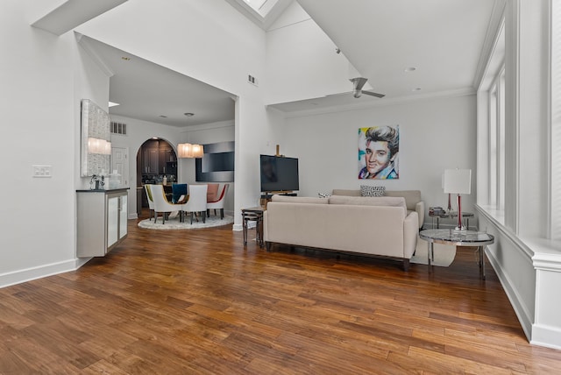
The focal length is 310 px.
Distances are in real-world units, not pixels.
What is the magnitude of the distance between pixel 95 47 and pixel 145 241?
2999 millimetres

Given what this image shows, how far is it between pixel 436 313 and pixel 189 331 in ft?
6.02

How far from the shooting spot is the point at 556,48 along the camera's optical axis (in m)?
2.06

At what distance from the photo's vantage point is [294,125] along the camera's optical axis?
7965 mm

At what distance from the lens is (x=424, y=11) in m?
3.09

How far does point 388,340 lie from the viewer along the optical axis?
1.96 metres

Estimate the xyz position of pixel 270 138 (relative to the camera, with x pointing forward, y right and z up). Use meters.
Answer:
(7.39, -0.24, 1.17)

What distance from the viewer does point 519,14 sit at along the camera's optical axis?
7.40 ft

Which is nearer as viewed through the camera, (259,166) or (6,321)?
(6,321)

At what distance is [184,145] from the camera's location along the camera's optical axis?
27.5ft

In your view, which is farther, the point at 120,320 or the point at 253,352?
the point at 120,320

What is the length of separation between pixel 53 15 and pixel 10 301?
266 centimetres

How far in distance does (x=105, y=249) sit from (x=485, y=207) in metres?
5.27

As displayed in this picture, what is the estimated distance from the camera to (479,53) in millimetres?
4160

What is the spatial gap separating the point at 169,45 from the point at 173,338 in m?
4.35

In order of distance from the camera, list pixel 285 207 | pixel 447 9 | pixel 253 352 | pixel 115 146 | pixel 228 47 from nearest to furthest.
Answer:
pixel 253 352, pixel 447 9, pixel 285 207, pixel 228 47, pixel 115 146

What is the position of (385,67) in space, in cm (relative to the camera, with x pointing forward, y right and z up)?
(472, 161, 184)

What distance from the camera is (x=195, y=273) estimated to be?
3381 millimetres

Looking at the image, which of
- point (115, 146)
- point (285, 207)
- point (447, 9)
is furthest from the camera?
point (115, 146)

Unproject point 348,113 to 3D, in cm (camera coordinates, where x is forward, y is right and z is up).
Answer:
(727, 161, 175)

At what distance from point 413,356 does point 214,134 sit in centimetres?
837

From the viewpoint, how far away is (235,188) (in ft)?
20.7

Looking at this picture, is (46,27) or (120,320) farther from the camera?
(46,27)
